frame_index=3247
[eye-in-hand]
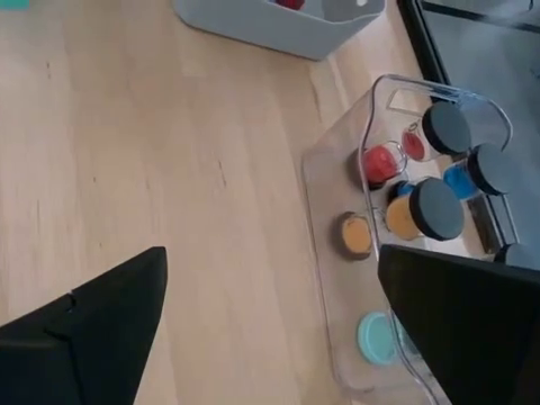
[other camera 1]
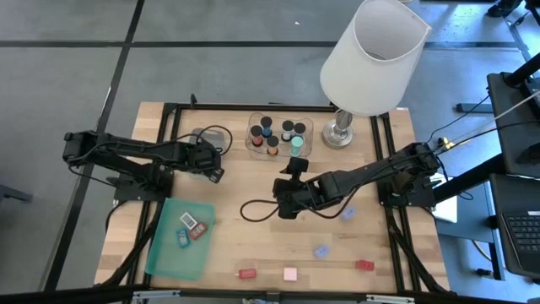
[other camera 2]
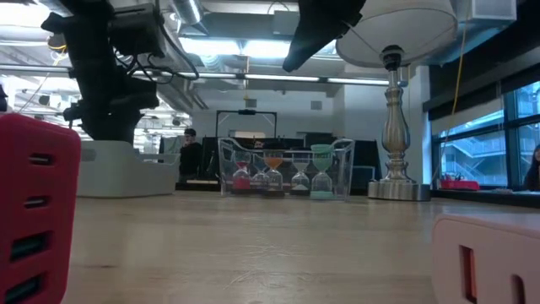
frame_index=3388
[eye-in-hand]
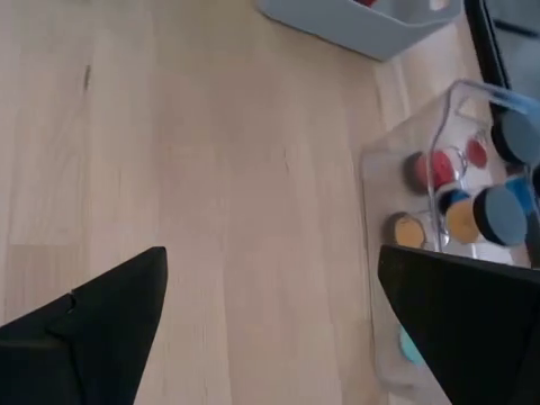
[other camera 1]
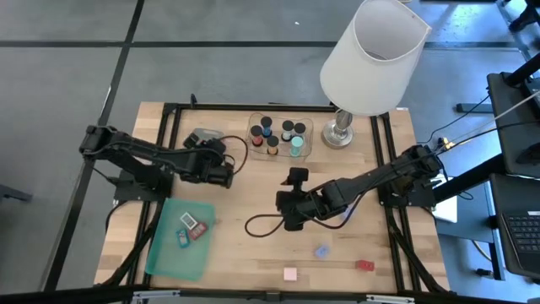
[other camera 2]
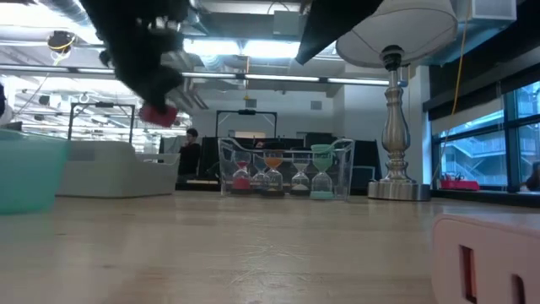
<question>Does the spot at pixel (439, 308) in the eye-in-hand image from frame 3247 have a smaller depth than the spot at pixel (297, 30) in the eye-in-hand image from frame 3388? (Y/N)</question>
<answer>Y</answer>
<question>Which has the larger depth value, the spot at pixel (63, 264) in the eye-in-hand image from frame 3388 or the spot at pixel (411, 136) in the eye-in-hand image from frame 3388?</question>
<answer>The spot at pixel (411, 136) in the eye-in-hand image from frame 3388</answer>
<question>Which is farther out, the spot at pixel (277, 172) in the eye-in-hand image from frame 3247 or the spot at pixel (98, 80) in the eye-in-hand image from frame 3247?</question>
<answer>The spot at pixel (277, 172) in the eye-in-hand image from frame 3247</answer>
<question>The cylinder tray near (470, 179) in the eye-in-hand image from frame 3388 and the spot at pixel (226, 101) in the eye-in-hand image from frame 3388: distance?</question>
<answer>23.8 cm</answer>
